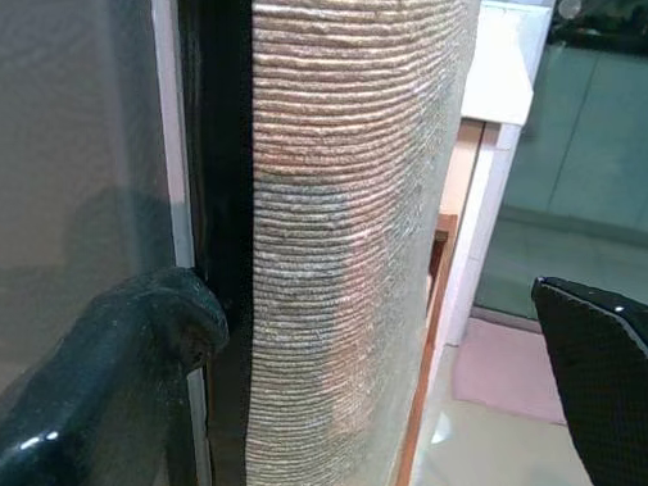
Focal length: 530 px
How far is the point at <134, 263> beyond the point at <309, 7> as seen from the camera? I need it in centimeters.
3.6 cm
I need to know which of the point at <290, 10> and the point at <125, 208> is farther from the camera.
The point at <125, 208>
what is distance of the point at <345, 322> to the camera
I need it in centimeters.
10.4 cm
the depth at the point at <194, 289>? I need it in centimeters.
8.8 cm
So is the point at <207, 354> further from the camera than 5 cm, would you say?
Yes
